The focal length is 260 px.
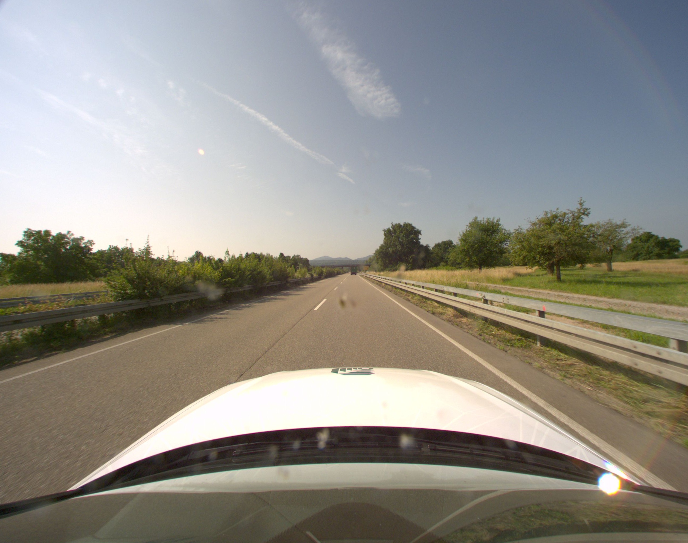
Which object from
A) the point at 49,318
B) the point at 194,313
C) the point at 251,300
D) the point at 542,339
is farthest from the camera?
the point at 251,300

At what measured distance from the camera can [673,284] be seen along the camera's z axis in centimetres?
1543

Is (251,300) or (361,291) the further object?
(361,291)

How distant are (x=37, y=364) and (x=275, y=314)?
571 cm

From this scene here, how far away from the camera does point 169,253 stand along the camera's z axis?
33.7 ft

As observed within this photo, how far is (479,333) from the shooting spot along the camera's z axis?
627 centimetres

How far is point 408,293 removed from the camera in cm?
1660

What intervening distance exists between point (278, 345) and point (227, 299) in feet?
33.5

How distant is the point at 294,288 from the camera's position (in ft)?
84.7

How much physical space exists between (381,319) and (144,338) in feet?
21.0

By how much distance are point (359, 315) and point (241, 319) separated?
4.00 m

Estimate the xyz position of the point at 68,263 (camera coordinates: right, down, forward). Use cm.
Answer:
(-4579, -101, 4203)

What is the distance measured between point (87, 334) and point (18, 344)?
1219mm

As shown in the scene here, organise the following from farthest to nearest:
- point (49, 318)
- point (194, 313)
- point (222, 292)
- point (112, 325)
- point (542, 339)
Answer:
point (222, 292), point (194, 313), point (112, 325), point (49, 318), point (542, 339)

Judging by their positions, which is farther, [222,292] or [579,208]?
[579,208]

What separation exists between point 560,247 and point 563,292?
146 inches

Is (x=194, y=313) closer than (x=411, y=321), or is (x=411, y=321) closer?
(x=411, y=321)

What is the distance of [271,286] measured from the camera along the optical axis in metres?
21.8

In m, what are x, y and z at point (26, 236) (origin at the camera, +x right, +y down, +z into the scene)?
(-48.65, -4.93, 38.82)

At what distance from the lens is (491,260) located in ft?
112

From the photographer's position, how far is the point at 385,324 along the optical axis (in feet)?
24.2

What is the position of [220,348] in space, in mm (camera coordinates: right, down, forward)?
(-2661, 1605, 5325)

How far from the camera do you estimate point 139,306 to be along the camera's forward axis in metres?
8.38
